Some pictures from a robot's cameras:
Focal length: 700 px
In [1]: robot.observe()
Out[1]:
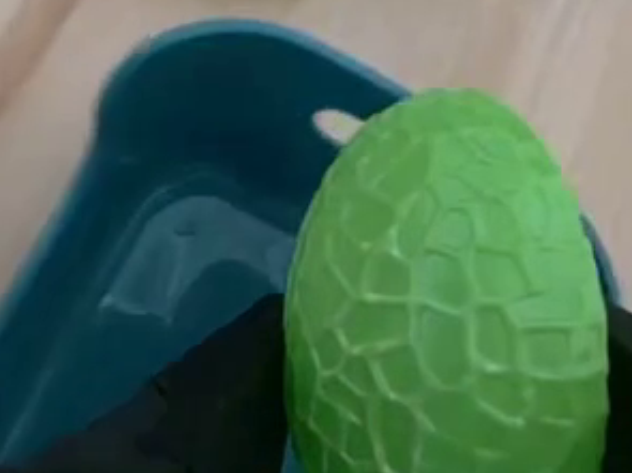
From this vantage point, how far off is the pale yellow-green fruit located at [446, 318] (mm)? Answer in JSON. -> {"answer_mm": 75}
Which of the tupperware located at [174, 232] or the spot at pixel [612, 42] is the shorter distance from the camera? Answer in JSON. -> {"answer": "tupperware located at [174, 232]"}
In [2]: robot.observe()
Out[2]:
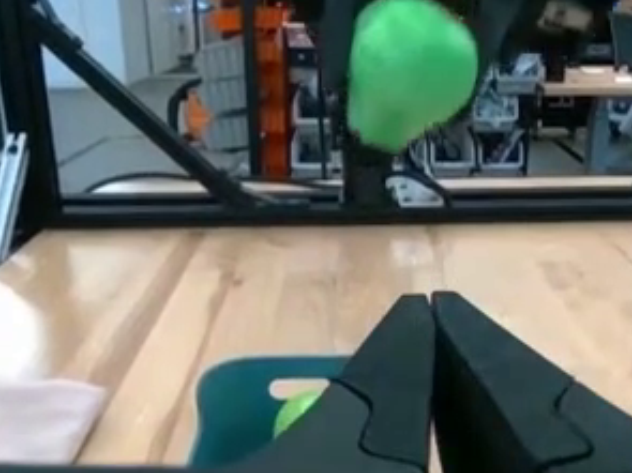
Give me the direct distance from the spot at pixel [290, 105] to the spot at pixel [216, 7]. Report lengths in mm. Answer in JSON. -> {"answer_mm": 450}
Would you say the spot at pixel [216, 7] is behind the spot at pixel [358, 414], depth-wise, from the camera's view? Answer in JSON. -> {"answer": true}
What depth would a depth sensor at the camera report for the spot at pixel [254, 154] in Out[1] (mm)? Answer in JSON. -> {"answer_mm": 152}
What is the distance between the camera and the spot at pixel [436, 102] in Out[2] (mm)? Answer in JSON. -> {"answer_mm": 243}
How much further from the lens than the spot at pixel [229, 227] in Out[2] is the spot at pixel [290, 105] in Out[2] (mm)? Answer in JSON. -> {"answer_mm": 1795}
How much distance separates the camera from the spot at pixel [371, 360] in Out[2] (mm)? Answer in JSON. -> {"answer_mm": 79}
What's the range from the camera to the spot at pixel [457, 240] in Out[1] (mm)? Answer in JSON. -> {"answer_mm": 76}
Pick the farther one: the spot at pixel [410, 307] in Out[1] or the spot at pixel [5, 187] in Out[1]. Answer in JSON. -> {"answer": "spot at pixel [5, 187] in Out[1]"}
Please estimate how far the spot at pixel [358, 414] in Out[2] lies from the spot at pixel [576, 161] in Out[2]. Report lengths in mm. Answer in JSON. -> {"answer_mm": 3446}
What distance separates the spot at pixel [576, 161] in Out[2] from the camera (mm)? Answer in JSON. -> {"answer_mm": 3252}
